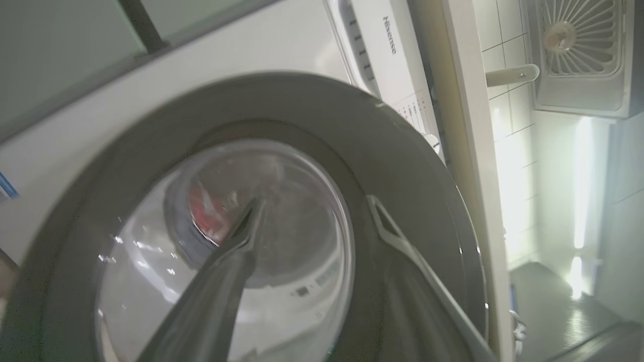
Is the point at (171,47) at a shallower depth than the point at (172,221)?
Yes.
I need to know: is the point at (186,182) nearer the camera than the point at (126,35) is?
No.
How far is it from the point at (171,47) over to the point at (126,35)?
Around 2.5 in.
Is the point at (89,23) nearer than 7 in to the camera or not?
No.
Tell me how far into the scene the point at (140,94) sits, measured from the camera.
Around 14.1 in.
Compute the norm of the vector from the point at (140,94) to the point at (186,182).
Around 6.3 in.
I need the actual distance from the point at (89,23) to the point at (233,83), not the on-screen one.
Around 8.3 in.
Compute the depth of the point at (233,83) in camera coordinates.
Around 14.0 in.
